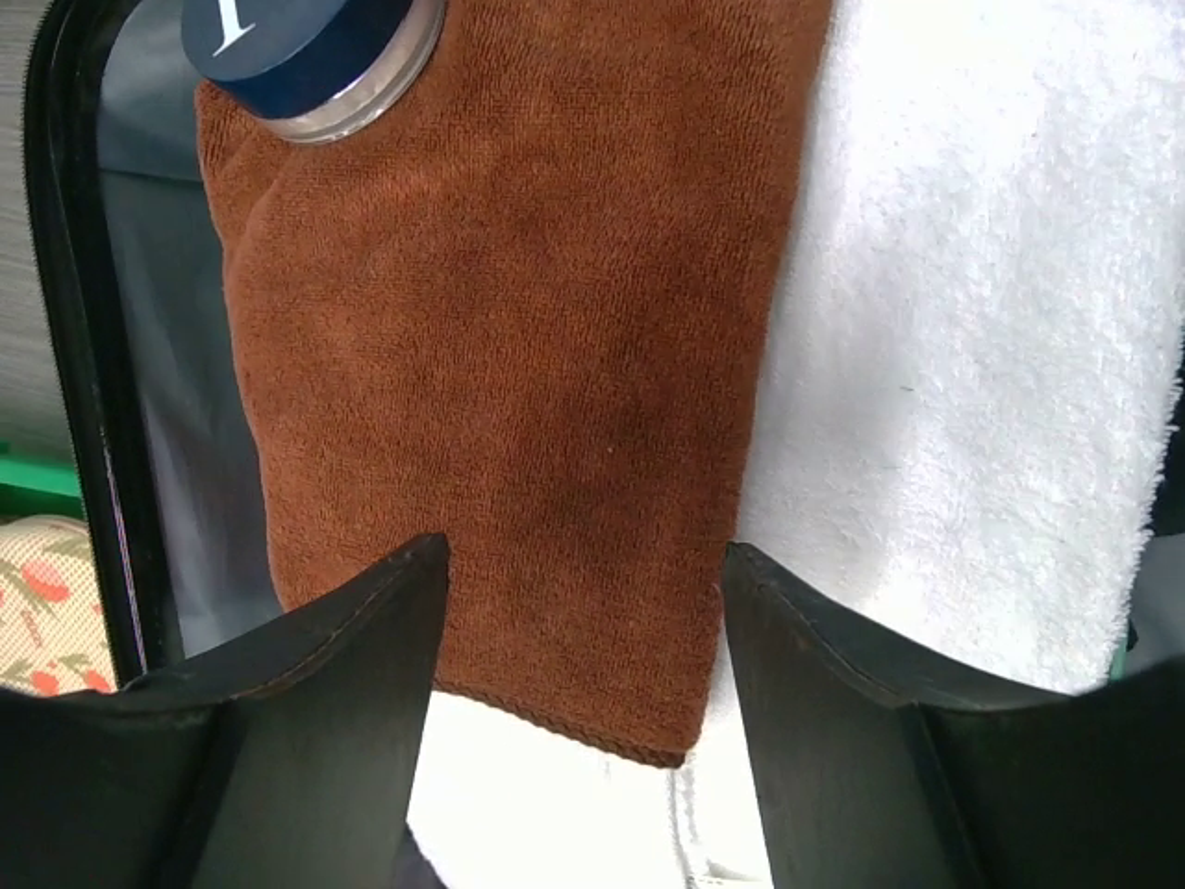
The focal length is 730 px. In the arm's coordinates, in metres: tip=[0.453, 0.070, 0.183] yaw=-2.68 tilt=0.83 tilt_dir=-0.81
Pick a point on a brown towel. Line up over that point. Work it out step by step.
Brown towel: pixel (519, 334)
Going straight down, the gripper lands at: (614, 511)
Error right in the image ≈ -0.024 m
Error up in the image ≈ 0.042 m
Image right, in the arm's axes = (cos(yaw), sin(yaw)) = (cos(-2.68), sin(-2.68)) = (-0.895, -0.445)
Image up, in the arm's axes = (-sin(yaw), cos(yaw)) = (0.445, -0.895)
Move = error right * image right + error up * image up = -0.024 * (-0.895, -0.445) + 0.042 * (0.445, -0.895) = (0.040, -0.027) m
Target = tip + move = (0.453, 0.070) + (0.040, -0.027) = (0.493, 0.043) m
Length of the move = sqrt(0.040^2 + (-0.027)^2) = 0.048 m
Lined up to begin with (within 0.02 m)? 0.048 >= 0.02, so no
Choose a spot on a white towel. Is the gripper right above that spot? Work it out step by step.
White towel: pixel (963, 334)
Going straight down, the gripper lands at: (614, 511)
Error right in the image ≈ 0.076 m
Error up in the image ≈ 0.041 m
Image right, in the arm's axes = (cos(yaw), sin(yaw)) = (cos(-2.68), sin(-2.68)) = (-0.895, -0.445)
Image up, in the arm's axes = (-sin(yaw), cos(yaw)) = (0.445, -0.895)
Move = error right * image right + error up * image up = 0.076 * (-0.895, -0.445) + 0.041 * (0.445, -0.895) = (-0.050, -0.071) m
Target = tip + move = (0.453, 0.070) + (-0.050, -0.071) = (0.403, -0.001) m
Length of the move = sqrt((-0.050)^2 + (-0.071)^2) = 0.087 m
Lined up (within 0.02 m)? 0.087 >= 0.02, so no
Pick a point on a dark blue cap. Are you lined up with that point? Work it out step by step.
Dark blue cap: pixel (306, 37)
Going straight down, the gripper lands at: (614, 511)
Error right in the image ≈ -0.067 m
Error up in the image ≈ 0.108 m
Image right, in the arm's axes = (cos(yaw), sin(yaw)) = (cos(-2.68), sin(-2.68)) = (-0.895, -0.445)
Image up, in the arm's axes = (-sin(yaw), cos(yaw)) = (0.445, -0.895)
Move = error right * image right + error up * image up = -0.067 * (-0.895, -0.445) + 0.108 * (0.445, -0.895) = (0.108, -0.067) m
Target = tip + move = (0.453, 0.070) + (0.108, -0.067) = (0.561, 0.003) m
Length of the move = sqrt(0.108^2 + (-0.067)^2) = 0.127 m
Lined up (within 0.02 m)? 0.127 >= 0.02, so no
